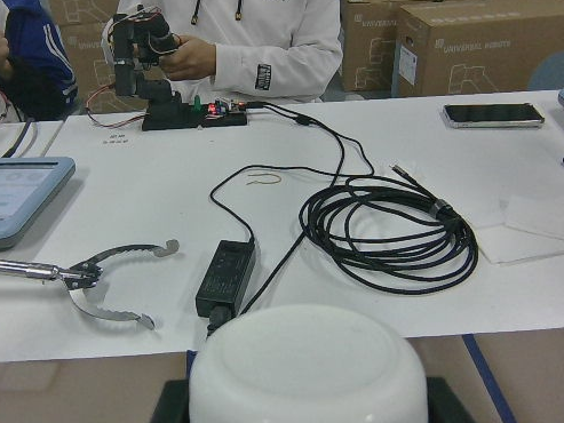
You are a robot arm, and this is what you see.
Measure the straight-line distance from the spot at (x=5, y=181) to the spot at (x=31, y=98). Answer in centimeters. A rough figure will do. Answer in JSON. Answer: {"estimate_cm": 55}
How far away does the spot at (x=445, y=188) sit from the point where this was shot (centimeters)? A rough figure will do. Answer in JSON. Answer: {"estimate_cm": 80}
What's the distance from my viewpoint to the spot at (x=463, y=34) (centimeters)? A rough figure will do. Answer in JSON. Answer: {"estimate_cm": 242}
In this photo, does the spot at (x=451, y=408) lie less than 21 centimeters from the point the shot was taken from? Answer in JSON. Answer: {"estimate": true}
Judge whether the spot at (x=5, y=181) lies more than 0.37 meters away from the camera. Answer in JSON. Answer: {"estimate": true}
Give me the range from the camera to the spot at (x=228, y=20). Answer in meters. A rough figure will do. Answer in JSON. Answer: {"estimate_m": 1.26}
